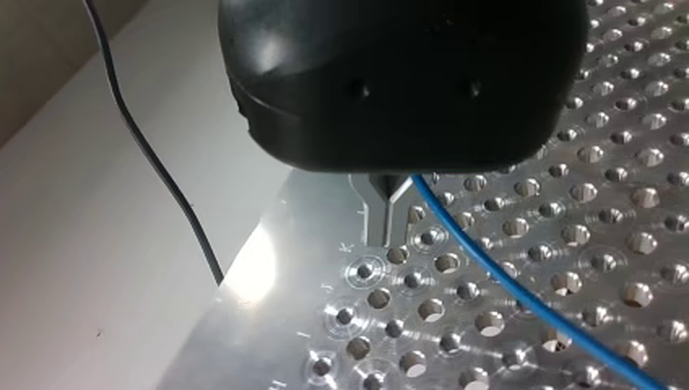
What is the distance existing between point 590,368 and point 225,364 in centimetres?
12.5

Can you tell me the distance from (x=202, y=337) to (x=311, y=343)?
0.05 meters

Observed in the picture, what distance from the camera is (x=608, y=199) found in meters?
0.18

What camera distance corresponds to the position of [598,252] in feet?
0.55

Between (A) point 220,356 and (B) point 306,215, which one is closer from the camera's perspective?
(A) point 220,356

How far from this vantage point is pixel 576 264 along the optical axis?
16.8 centimetres

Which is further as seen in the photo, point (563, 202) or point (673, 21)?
point (673, 21)

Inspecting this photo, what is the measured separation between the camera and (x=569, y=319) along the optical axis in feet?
0.51

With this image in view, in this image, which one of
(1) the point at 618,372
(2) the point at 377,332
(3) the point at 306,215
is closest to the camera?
(1) the point at 618,372

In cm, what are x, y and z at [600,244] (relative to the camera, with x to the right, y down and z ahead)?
(8.5, 1.2, 16.9)

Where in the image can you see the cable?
(506, 285)

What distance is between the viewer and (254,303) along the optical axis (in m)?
0.20

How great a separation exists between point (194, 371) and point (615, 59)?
0.22 metres

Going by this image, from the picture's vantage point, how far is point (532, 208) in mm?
188

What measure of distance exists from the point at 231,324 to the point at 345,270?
0.05 meters

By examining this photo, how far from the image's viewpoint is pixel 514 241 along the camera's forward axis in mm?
181

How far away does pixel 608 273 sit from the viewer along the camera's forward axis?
162mm

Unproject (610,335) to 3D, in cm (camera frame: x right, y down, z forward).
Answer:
(7.9, 3.8, 15.0)
